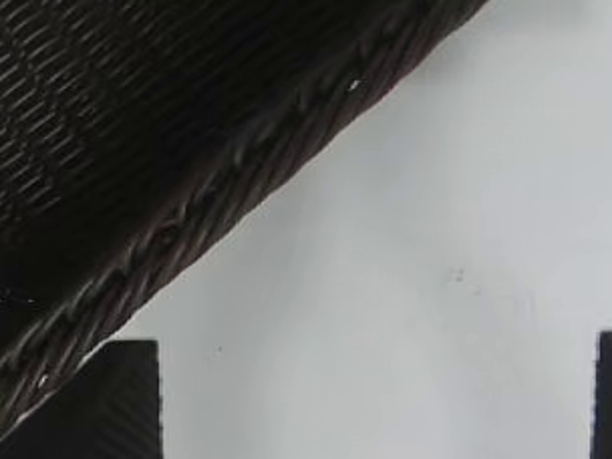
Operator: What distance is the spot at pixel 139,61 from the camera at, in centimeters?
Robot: Around 36.3 cm.
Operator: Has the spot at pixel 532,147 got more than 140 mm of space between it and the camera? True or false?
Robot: true
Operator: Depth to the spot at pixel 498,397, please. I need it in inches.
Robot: Maybe 13.3 in.
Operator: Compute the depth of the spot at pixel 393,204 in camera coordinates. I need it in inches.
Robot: It's about 13.6 in away.
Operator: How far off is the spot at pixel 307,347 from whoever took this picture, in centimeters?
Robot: I'd estimate 35.6 cm.
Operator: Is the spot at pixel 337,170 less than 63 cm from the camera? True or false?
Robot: true
